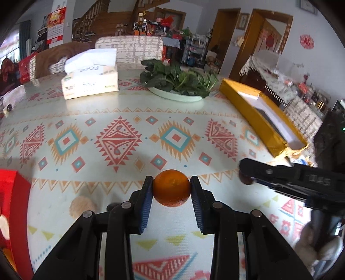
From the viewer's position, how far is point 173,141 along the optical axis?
20.7cm

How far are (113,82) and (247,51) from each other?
110.99 inches

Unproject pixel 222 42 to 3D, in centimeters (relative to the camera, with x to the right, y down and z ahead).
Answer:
(126.9, -258.6, 238.4)

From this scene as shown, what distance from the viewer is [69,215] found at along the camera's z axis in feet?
0.326

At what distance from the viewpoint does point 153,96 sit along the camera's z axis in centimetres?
28.7

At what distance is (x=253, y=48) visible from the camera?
1.755m

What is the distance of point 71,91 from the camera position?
0.215 metres

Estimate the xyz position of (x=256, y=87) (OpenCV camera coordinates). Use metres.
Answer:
(1.014, -0.699, 1.246)

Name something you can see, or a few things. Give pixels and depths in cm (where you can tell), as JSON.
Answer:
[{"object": "tissue box", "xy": [90, 82], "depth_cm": 22.5}, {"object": "patterned tablecloth", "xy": [121, 112], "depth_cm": 22.9}, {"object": "gold tray", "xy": [259, 114], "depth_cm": 26.2}, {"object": "dark fruit", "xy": [247, 180], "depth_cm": 13.3}, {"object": "red box", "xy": [13, 215]}]

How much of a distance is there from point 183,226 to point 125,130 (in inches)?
6.30

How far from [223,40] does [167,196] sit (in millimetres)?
3724

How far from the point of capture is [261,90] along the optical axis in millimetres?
1189

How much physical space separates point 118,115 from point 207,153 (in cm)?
16.9

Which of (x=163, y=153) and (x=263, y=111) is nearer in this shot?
(x=163, y=153)

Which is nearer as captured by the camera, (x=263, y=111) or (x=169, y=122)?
(x=169, y=122)

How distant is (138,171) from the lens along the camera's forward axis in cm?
16.0

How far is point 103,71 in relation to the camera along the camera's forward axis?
232 mm

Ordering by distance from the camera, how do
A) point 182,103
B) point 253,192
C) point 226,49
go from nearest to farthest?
point 253,192 < point 182,103 < point 226,49
